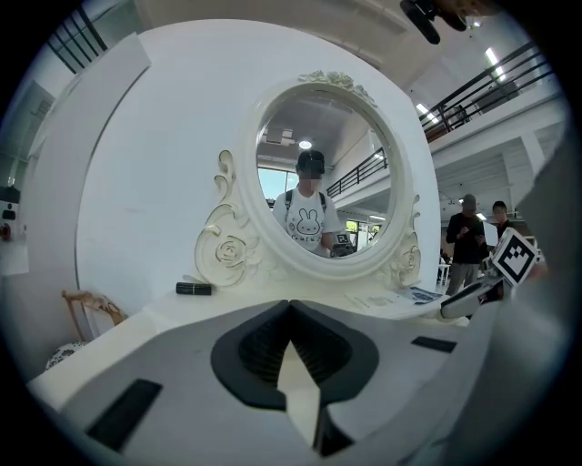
- Is the spot at (225, 108) more remote from the camera than the spot at (395, 162)? Return a boolean.
- False
- Which is further into the scene, the spot at (345, 313) or the spot at (193, 320)? Use a full sentence.
- For the spot at (345, 313) versus the spot at (193, 320), the deeper object is the spot at (193, 320).
- Next, the distance between the spot at (169, 220) and the spot at (395, 162). I need it in inches. Use a full sentence.
- The distance from the spot at (169, 220) to the spot at (395, 162) is 27.0 inches.
- Can you tell me which is farther away, the spot at (169, 220) or the spot at (245, 317)? Use a full sentence.
- Of the spot at (169, 220) and the spot at (245, 317), the one sitting further away is the spot at (169, 220).
- Please determine how far apart the spot at (225, 108) and the spot at (345, 313) are. I need it in inches. Use a full sentence.
- The distance from the spot at (225, 108) to the spot at (345, 313) is 19.5 inches.
